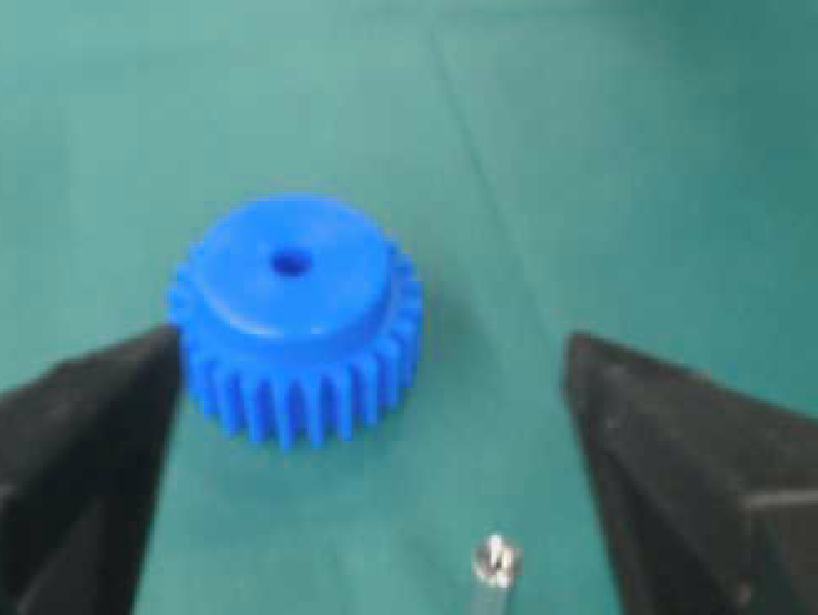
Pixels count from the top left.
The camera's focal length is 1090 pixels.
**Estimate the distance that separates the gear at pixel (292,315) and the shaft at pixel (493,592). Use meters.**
roughly 0.098 m

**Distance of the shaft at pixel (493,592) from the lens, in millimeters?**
roughly 267 mm

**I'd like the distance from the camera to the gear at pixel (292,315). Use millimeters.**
roughly 313 mm

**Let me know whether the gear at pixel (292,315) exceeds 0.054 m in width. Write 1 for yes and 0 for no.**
1

